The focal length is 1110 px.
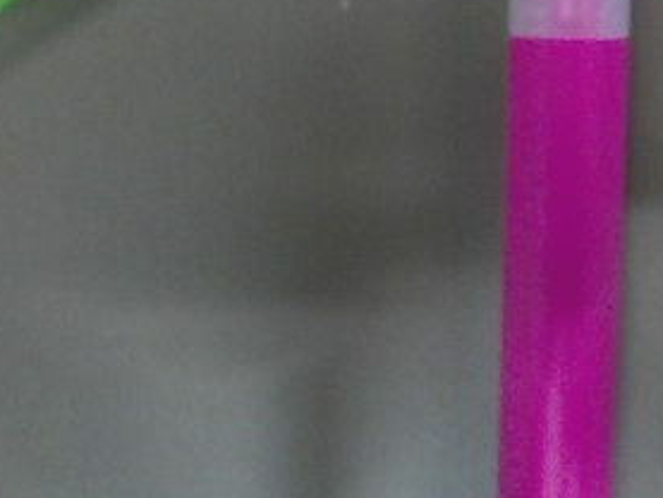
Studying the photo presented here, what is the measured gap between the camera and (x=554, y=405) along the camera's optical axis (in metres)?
0.14

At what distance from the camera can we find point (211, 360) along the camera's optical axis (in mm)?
162

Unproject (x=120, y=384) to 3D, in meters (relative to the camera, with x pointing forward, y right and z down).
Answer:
(0.165, -0.029, 0.019)

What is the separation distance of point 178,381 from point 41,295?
0.073 ft

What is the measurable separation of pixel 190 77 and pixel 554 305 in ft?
0.19

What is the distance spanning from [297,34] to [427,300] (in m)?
0.04

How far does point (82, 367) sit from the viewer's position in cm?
16.5

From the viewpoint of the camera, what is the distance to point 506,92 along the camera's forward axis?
14.6cm

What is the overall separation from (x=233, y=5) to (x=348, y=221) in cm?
3.3

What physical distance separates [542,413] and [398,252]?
0.096ft

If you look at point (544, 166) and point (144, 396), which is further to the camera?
point (144, 396)

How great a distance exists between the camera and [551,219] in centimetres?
13.7

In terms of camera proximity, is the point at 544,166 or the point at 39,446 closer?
the point at 544,166

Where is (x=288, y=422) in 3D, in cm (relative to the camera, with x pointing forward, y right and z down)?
(16.1, -0.6, 2.4)

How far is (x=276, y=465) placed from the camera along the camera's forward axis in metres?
0.16

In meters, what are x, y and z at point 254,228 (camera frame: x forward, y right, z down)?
(0.156, -0.010, -0.003)

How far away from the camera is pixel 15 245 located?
0.536 ft

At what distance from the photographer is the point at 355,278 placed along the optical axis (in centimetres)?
15.5

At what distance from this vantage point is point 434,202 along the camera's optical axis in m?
0.15
